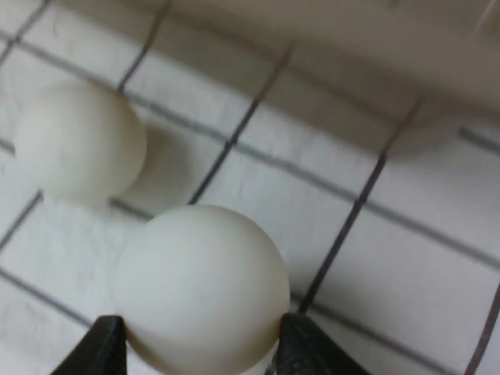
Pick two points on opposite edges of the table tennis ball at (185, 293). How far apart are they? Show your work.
Real size ≈ 3.7 cm
Endpoints: (115, 293), (289, 293)
Size in the image = 289 − 115 = 174 px
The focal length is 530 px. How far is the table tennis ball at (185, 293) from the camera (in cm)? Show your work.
Distance = focal length × real size / size in the image = 530 × 3.7 / 174 = 11.3 cm
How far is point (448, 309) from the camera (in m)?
0.16
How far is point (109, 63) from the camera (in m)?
0.20
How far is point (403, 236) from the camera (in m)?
0.17
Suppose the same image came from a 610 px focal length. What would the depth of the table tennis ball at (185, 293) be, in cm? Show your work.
Distance = focal length × real size / size in the image = 610 × 3.7 / 174 = 13.0 cm
